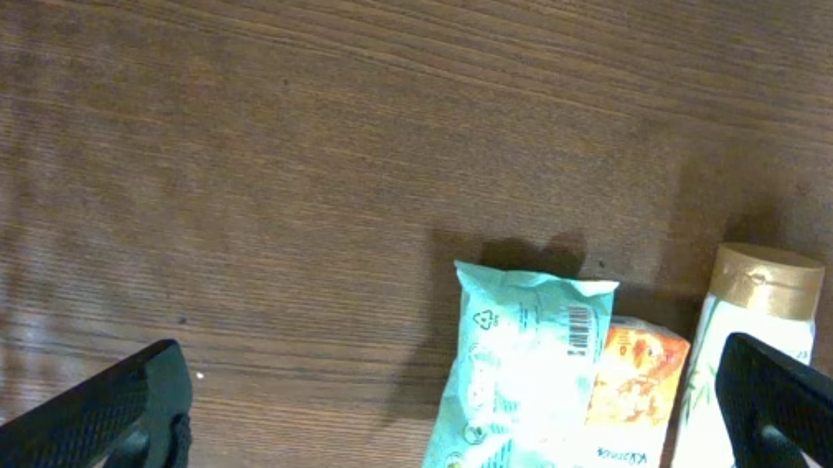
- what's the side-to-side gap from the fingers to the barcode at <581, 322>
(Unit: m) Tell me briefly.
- Close to 0.059 m to the right.
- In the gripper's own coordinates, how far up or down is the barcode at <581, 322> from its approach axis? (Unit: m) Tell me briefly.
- Move 0.102 m down.
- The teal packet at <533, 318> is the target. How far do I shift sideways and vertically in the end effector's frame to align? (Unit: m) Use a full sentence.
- It's 0.036 m to the right and 0.098 m down in the gripper's frame.
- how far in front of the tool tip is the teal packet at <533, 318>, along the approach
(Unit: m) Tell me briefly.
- 0.126 m ahead.
